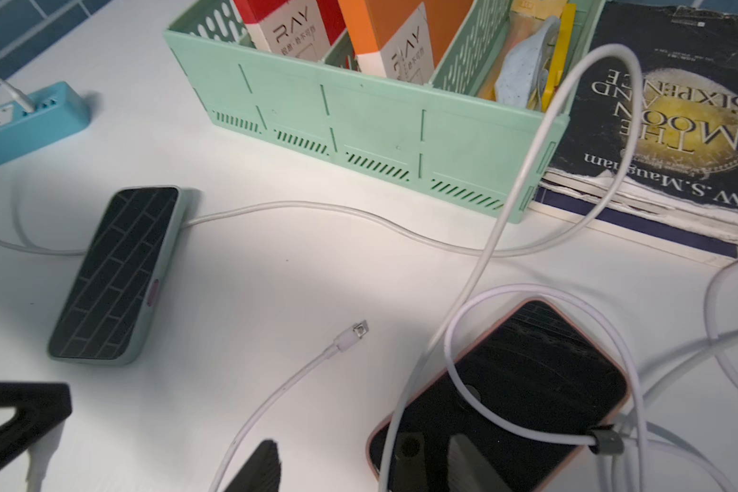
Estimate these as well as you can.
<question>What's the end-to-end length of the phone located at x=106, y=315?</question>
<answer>15 centimetres</answer>
